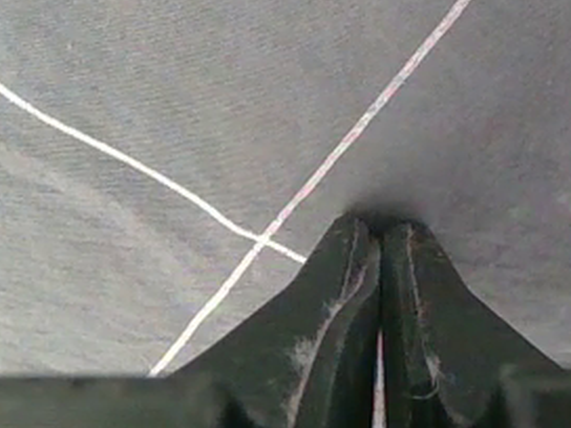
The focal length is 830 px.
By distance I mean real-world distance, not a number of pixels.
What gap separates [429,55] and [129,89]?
4.8 centimetres

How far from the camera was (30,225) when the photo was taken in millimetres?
158

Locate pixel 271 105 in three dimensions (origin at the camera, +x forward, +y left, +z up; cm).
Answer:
(13.0, 0.2, 1.7)

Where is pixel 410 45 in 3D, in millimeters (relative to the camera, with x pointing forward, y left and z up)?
(118, -18, 25)

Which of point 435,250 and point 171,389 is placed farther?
point 435,250

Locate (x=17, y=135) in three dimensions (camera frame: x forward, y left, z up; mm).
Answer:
(145, 44, 14)

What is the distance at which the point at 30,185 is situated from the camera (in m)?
0.152

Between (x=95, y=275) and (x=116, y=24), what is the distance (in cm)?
5.4

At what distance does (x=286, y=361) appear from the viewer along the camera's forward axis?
3.20 inches

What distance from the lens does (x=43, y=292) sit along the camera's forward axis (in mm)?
167

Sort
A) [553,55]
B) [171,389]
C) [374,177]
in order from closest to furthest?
[171,389], [553,55], [374,177]

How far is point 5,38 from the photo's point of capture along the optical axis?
13.4 cm

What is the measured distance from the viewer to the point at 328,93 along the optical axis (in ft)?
0.415

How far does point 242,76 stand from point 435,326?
0.184 ft

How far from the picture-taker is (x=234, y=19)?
0.402ft

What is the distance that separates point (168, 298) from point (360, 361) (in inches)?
3.26

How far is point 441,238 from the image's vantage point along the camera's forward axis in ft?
0.456

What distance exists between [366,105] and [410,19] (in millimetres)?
16

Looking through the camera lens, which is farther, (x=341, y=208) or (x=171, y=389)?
(x=341, y=208)

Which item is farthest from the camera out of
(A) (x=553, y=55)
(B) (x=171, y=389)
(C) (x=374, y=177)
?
(C) (x=374, y=177)

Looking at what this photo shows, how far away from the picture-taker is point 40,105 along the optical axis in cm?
14.0

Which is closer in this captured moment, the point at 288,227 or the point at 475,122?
the point at 475,122
